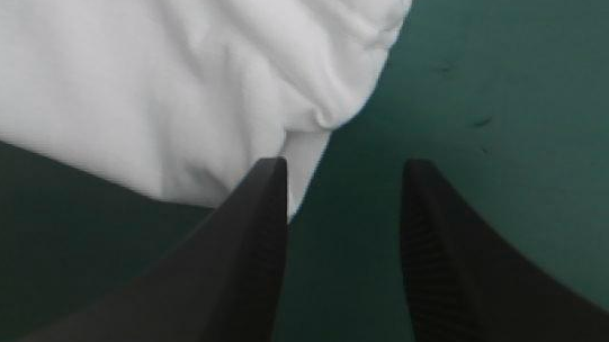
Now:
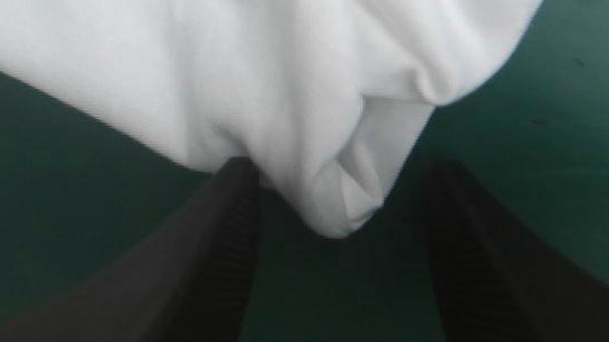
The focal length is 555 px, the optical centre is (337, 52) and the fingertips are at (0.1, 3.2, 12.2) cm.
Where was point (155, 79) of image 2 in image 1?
[140, 140]
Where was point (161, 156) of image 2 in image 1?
[142, 196]
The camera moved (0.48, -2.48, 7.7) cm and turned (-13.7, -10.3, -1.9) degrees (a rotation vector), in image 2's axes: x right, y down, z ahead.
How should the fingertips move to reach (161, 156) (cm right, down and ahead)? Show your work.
Match in image 1: (142, 196)
Lens distortion: small
Without the rotation = (142, 196) rotated by (13.7, 10.3, 1.9) degrees = (251, 52)
Shift in y = 52 - 156 = -104 px
Pixels from centre = 52 - 52 = 0 px
Depth = (focal length * move down - pixels from centre * move ahead) / shift = (555 * (-2.48) - 0 * 7.7) / (-104) = (-1376.4 - 0) / (-104) = -1376.4 / (-104) = 13.2 cm
Right of the camera = (x - centre x) * depth / focal length = (161 - 337) * 13.2 / 555 = -4.2 cm
Down from the camera = (y - centre y) * depth / focal length = (156 - 52) * 13.2 / 555 = 2.5 cm
Offset = (right, down, depth) - fingertips = (-4.2, 2.5, 13.2) - (0.1, 3.2, 12.2) = (-4.3, -0.7, 1.0) cm
Between the fingers? maybe
